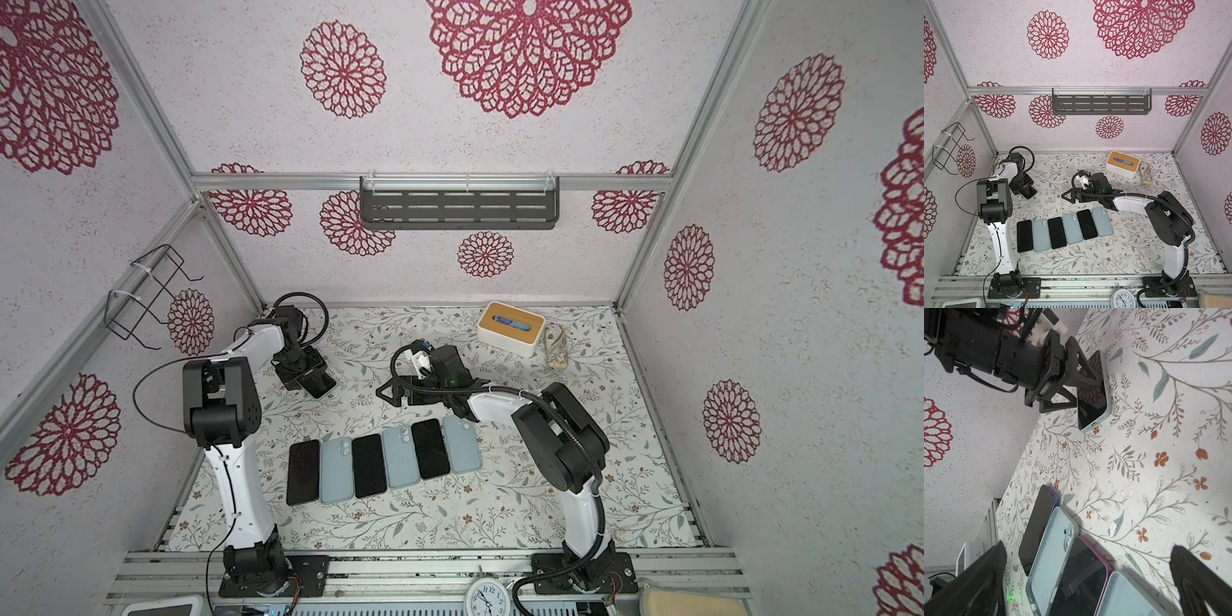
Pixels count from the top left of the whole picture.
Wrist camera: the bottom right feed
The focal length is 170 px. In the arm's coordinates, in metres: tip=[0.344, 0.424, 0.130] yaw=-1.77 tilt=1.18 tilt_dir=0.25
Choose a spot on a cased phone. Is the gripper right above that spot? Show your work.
Cased phone: pixel (1091, 412)
Going straight down, the gripper lands at: (1172, 557)
Error right in the picture ≈ -0.079 m
Error up in the picture ≈ 0.210 m
Picture right, in the arm's axes = (cos(yaw), sin(yaw)) = (cos(-1.77), sin(-1.77)) = (-0.198, -0.980)
Picture up, in the arm's axes = (-sin(yaw), cos(yaw)) = (0.980, -0.198)
Move = error right × picture right + error up × picture up = -0.079 × (-0.198, -0.980) + 0.210 × (0.980, -0.198) = (0.221, 0.036) m
New position = tip + move = (0.344, 0.424) + (0.221, 0.036) = (0.565, 0.460) m
Length of the move = √(0.221² + 0.036²) = 0.224 m
Lined up (within 0.02 m)? 0.224 ≥ 0.02, so no
